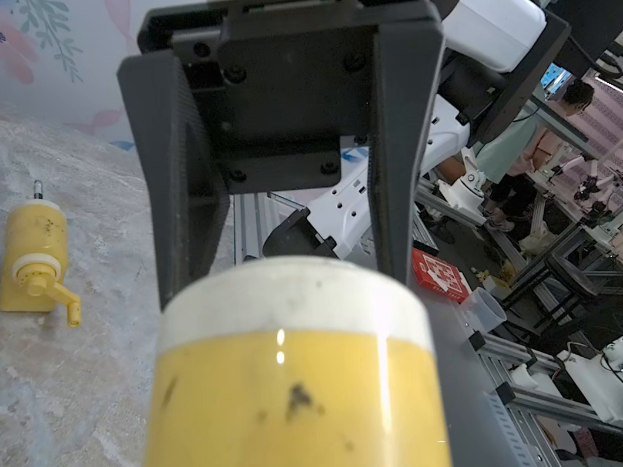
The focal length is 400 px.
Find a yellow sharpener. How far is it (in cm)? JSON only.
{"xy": [36, 256], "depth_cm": 32.5}
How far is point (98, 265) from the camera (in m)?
0.45
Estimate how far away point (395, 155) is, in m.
0.11
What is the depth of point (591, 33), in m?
0.70
